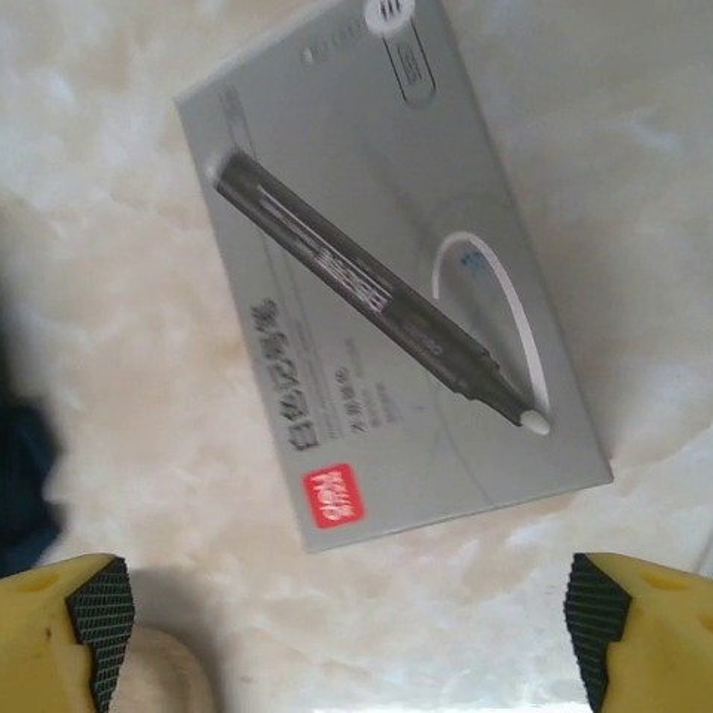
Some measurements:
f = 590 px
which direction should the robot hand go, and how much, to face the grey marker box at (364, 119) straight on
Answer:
Move 0.5 cm to the right and 6.3 cm up to align with the grey marker box.
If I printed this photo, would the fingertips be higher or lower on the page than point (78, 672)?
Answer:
The fingertips are higher in the photo.
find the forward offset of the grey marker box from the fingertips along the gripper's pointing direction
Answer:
11.0 cm or so.
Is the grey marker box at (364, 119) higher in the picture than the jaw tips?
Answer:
Yes.
